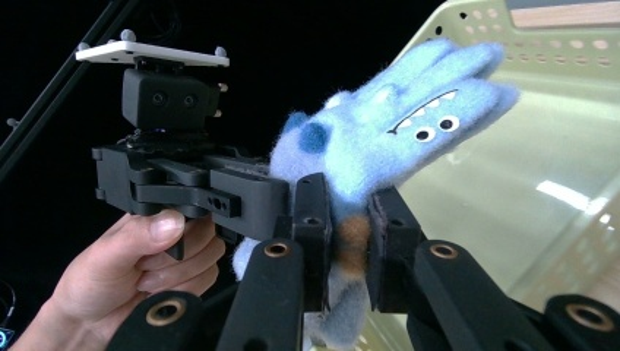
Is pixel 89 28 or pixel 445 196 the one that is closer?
pixel 445 196

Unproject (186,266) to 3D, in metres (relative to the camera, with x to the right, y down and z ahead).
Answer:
(-0.074, 0.055, 0.191)

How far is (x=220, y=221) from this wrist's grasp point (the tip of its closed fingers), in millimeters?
55

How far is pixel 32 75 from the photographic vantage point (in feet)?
2.22

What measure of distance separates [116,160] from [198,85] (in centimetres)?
6.7

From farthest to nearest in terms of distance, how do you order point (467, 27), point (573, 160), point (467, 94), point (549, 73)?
point (467, 27) → point (549, 73) → point (573, 160) → point (467, 94)

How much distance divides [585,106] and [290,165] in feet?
0.81

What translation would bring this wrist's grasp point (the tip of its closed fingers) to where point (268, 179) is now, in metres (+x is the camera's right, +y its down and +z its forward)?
(-0.024, -0.005, 0.008)

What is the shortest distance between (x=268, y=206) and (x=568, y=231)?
5.09 inches

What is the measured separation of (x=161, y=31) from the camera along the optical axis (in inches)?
29.49

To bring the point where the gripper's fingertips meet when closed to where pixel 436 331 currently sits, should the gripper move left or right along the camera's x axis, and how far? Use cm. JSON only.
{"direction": "right", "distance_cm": 1.7}

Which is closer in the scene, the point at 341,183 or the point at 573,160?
the point at 341,183

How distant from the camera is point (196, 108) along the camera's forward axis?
0.20 m

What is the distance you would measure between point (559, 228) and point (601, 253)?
4.3cm

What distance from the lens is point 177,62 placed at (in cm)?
18.8

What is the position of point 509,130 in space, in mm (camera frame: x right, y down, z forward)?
(173, -38, 273)

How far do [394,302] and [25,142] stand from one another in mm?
908

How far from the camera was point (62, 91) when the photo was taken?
69.1 centimetres

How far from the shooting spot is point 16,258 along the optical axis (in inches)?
32.69

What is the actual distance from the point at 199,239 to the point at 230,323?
149 millimetres

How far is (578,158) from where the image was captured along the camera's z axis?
22.4 cm

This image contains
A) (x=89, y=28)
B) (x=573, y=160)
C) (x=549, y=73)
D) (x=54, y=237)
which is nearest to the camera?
(x=573, y=160)

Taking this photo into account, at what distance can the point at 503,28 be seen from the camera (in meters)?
0.27

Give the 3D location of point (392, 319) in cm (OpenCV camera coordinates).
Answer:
(6.8, 11.9, 26.0)

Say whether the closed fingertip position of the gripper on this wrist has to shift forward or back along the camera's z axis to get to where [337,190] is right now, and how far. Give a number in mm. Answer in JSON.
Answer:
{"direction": "back", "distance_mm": 21}

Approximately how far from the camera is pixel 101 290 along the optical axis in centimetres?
17.2

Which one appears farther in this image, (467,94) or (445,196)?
(445,196)
